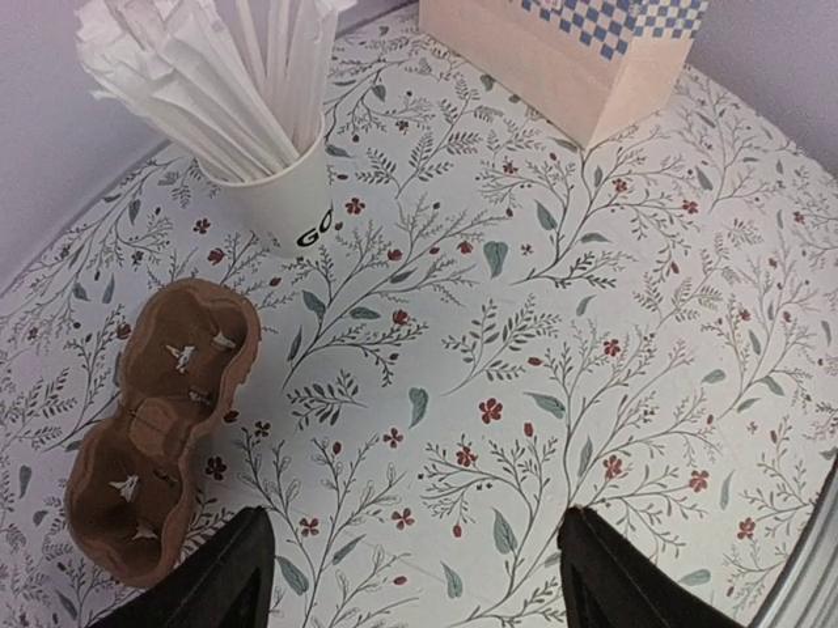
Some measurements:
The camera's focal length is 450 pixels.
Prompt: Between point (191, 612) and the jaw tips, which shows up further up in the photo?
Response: The jaw tips.

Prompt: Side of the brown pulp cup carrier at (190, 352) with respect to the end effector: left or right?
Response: Left.

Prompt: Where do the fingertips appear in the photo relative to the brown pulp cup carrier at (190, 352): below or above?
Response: Below.

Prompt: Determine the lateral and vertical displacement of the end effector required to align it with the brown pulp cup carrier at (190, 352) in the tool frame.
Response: 6.9 in left / 3.1 in down.

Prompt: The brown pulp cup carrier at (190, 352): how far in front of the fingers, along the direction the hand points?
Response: 8.1 in.

